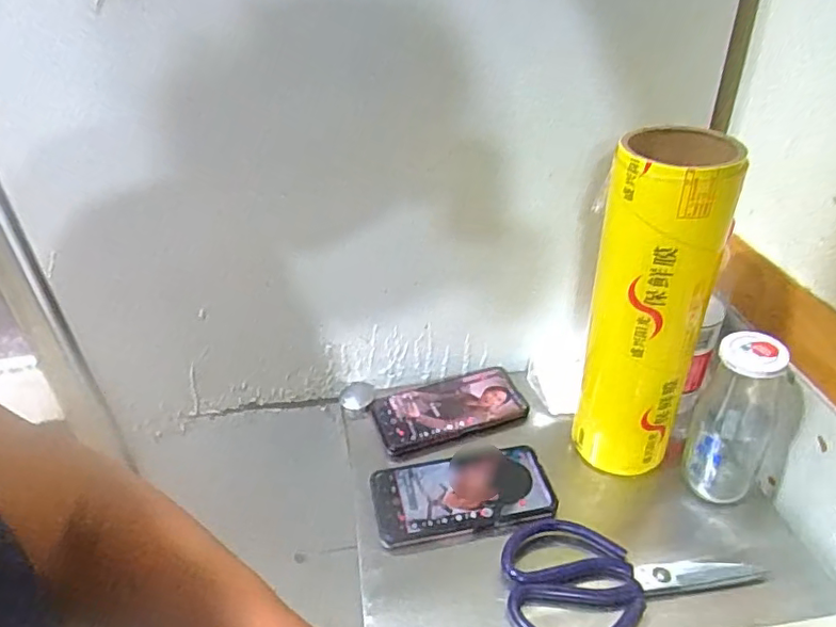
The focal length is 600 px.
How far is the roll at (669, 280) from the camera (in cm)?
52.0
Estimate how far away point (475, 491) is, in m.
0.56
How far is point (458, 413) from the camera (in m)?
0.65
